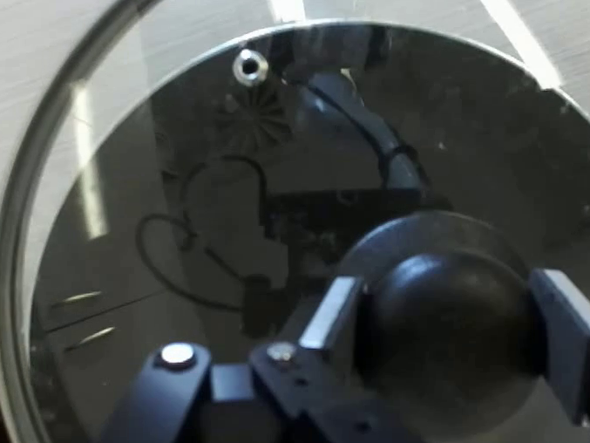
From where the picture was taken, pixel x=23, y=315 is about 21.3cm away.
Of pixel x=392, y=387 and pixel x=175, y=273, the one sitting further away is pixel x=175, y=273.
As the crow flies, pixel x=104, y=403 to pixel x=23, y=315 is 3.9cm.
The camera is separated from pixel x=104, y=403 by 21.3cm.
Along the camera's viewing axis, pixel x=102, y=65 is 21.2cm out.
